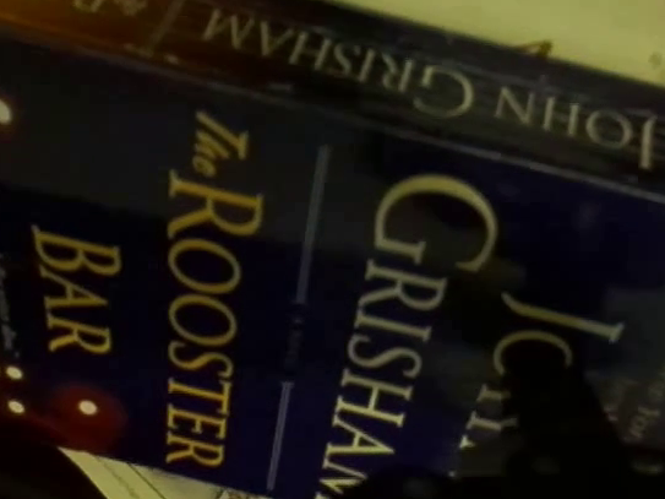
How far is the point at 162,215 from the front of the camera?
6.36 inches

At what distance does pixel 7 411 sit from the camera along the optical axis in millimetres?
205

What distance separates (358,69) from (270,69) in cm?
1.5

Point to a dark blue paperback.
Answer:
[397, 286]

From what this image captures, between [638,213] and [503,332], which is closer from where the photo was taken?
[638,213]

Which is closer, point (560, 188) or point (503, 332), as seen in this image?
point (560, 188)

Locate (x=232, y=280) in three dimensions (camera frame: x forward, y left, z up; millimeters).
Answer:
(168, 18, -6)

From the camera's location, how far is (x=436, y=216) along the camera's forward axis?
15.1 centimetres

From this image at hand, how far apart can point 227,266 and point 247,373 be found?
0.028m

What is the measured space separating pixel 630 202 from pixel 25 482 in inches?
9.76

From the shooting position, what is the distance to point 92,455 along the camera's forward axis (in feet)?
0.698

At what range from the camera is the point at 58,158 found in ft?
0.520

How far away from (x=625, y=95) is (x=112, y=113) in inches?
3.41

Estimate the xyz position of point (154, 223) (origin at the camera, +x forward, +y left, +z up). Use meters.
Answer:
(0.163, 0.031, 0.004)

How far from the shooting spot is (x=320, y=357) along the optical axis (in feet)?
0.577

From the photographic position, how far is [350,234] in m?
0.156

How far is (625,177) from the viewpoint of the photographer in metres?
0.142

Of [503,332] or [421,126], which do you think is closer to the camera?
[421,126]
